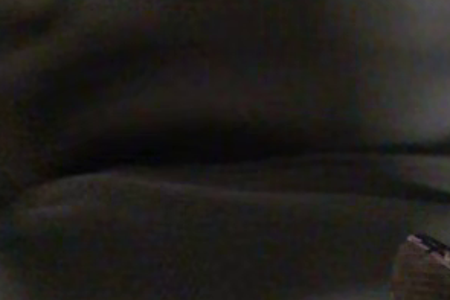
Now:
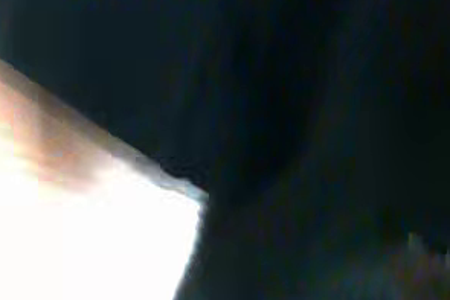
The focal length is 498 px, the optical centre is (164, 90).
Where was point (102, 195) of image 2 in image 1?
out of view
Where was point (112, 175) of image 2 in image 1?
out of view
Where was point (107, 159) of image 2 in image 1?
out of view
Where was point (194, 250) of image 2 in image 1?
out of view
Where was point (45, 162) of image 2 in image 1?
out of view
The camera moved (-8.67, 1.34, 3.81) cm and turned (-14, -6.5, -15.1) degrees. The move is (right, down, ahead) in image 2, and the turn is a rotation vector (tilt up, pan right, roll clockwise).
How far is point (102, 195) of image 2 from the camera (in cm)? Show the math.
Match in image 1: out of view, so can't triangulate
Depth by eye ~ 13.7 cm
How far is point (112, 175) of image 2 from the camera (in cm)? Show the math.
Match in image 1: out of view, so can't triangulate
Depth by eye ~ 13.6 cm
